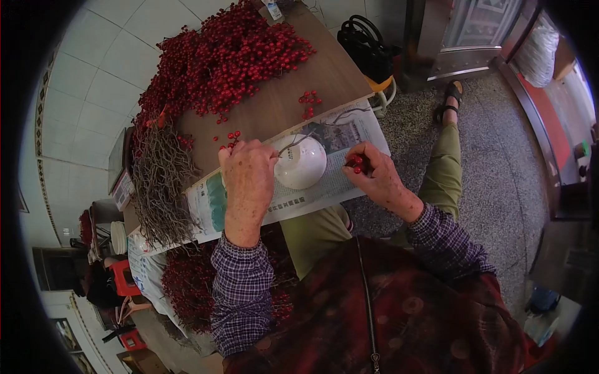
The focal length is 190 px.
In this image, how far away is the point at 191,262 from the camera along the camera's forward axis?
72.2 cm

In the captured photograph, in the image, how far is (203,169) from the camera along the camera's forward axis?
1.450ft

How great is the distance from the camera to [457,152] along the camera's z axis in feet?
1.736

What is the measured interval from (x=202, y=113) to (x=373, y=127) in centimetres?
47.6

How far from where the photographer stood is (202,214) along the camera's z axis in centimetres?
46.4

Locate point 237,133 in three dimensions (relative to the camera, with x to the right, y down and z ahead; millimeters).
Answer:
(-131, -96, 306)

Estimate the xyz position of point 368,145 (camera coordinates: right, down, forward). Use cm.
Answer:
(8.8, -6.9, 29.1)

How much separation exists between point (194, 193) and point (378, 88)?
0.732 m

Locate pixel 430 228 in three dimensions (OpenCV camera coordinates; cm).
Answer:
(19.8, 6.7, 27.7)

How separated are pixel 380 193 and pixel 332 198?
0.119 metres

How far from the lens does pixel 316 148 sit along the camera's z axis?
1.181ft

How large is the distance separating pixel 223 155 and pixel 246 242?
13.4 centimetres

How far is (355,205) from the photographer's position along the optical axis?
0.836 metres

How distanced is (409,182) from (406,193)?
55.7cm

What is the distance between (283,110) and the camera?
0.403 metres

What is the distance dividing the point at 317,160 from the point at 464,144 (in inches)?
33.03

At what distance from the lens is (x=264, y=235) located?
0.625 metres

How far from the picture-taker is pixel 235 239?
0.790 feet
